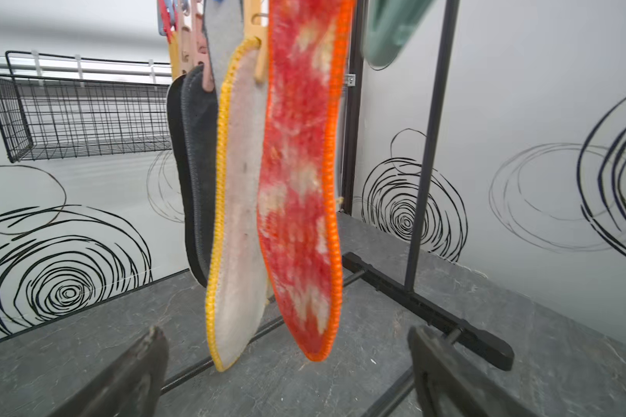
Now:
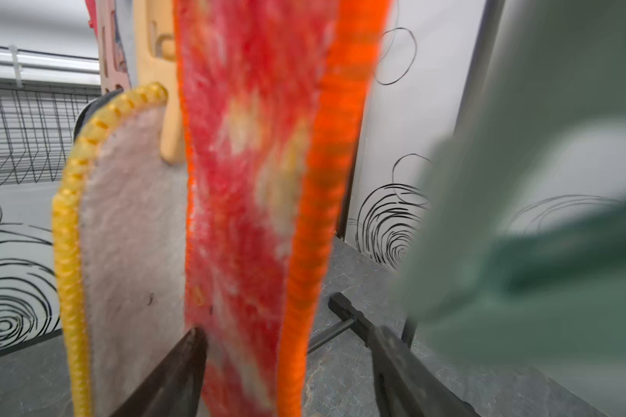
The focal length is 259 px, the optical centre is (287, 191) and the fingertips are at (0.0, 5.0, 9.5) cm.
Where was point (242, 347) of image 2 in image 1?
[301, 164]
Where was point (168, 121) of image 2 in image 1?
[260, 57]
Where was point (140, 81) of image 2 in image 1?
[245, 36]
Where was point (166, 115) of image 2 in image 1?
[259, 54]
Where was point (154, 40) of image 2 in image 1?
[252, 21]
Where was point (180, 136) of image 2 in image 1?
[265, 64]
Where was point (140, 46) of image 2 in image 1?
[246, 19]
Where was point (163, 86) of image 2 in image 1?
[258, 38]
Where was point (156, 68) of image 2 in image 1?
[254, 30]
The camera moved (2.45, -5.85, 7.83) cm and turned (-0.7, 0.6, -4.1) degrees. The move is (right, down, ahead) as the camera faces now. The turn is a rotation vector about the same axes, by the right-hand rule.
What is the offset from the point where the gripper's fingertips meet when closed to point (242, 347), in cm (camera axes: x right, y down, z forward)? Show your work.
In image 1: (301, 164)
Lens distortion: small
Without the rotation = (301, 164) rotated by (0.7, -0.6, 4.1) degrees = (300, 162)
Shift in y = 162 - 347 = -185 px
Pixels from centre = 162 - 191 = -29 px
Depth = (focal length × move down - pixels from centre × move ahead) / shift = (259 × (-5.85) - (-29) × 7.83) / (-185) = (-1515.15 - (-227.07)) / (-185) = -1288.08 / (-185) = 7.0 cm
Right of the camera ≈ -1.2 cm
Down from the camera ≈ 3.9 cm
Offset = (right, down, depth) - fingertips = (-1.2, 3.9, 7.0) - (0.0, 5.0, 9.5) = (-1.2, -1.1, -2.5) cm
Is that point where the fingertips would close? no
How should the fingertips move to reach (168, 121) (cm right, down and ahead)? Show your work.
In image 1: (260, 57)
Lens distortion: small
Without the rotation = (260, 57) rotated by (0.7, -0.6, 4.1) degrees = (267, 51)
Shift in x = 267 - 168 = 99 px
Pixels from centre = 267 - 287 = -20 px
Depth = (focal length × move right - pixels from centre × move ahead) / shift = (259 × 2.45 - (-20) × 7.83) / 99 = (634.55 - (-156.6)) / 99 = 791.15 / 99 = 8.0 cm
Right of the camera ≈ -3.7 cm
Down from the camera ≈ -2.0 cm
Offset = (right, down, depth) - fingertips = (-3.7, -2.0, 8.0) - (0.0, 5.0, 9.5) = (-3.7, -7.0, -1.5) cm
Is that point where the fingertips would close? no
